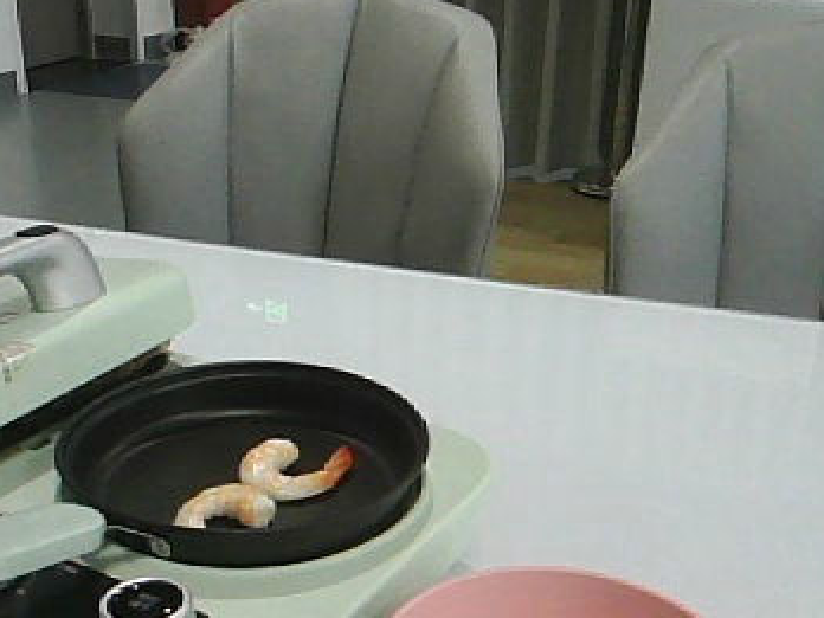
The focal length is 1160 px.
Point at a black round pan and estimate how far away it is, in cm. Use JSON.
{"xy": [169, 436], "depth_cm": 56.1}
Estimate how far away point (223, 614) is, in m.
0.425
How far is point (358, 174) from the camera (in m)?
1.391
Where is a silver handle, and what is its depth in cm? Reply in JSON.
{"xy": [48, 259], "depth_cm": 53.3}
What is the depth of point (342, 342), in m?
0.823
